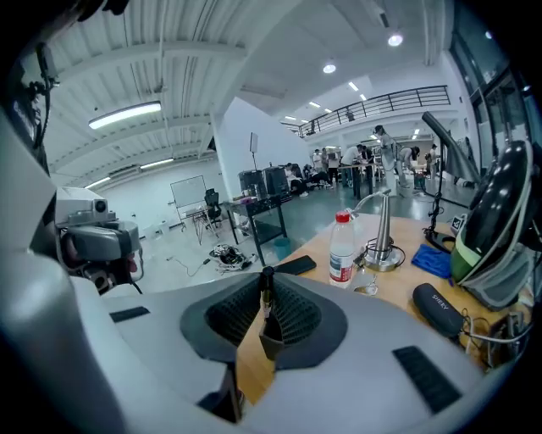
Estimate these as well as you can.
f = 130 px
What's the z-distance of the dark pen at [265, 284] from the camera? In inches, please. 4.0 in
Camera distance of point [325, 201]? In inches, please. 120.2 in
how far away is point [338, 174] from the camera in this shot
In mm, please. 4290 mm
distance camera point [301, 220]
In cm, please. 240.1 cm
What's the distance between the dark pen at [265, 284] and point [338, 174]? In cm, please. 514.3 cm
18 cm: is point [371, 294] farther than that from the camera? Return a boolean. true
